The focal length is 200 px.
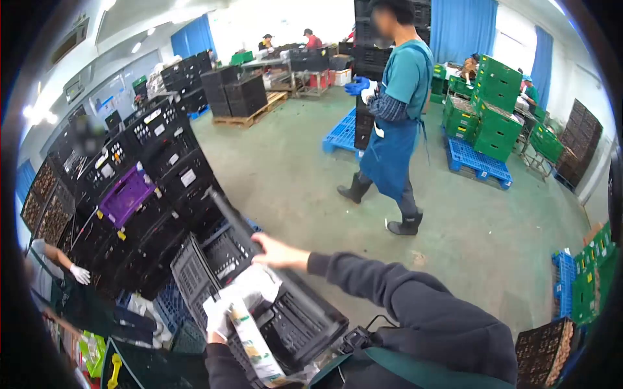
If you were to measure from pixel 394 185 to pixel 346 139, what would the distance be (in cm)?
105.2

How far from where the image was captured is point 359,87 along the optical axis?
1018 millimetres

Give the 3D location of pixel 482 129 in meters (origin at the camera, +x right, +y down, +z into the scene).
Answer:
(1.794, -0.735, 1.578)

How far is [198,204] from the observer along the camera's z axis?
3.970 ft

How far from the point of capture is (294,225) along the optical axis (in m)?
1.61

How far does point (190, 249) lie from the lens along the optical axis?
0.59 metres

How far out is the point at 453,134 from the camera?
6.139ft

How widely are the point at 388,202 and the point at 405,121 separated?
0.96 meters

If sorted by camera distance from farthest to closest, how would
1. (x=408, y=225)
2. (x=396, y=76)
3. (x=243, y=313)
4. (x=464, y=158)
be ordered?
1. (x=464, y=158)
2. (x=408, y=225)
3. (x=396, y=76)
4. (x=243, y=313)

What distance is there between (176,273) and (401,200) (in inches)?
48.87

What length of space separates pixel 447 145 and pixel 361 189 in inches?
52.10

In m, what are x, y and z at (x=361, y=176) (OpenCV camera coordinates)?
(0.303, -0.147, 1.461)

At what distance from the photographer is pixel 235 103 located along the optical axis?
2.37m

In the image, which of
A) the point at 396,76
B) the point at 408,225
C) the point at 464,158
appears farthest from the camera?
the point at 464,158

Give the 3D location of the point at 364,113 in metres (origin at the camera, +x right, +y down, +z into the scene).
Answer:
(0.394, -0.750, 1.673)

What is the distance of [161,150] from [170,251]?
0.73 m

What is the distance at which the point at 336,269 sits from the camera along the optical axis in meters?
0.38

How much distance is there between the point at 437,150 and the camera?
2.03 metres

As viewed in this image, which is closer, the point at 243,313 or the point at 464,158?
the point at 243,313

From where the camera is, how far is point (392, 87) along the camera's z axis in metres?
0.67

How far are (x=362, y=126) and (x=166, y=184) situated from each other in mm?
1636
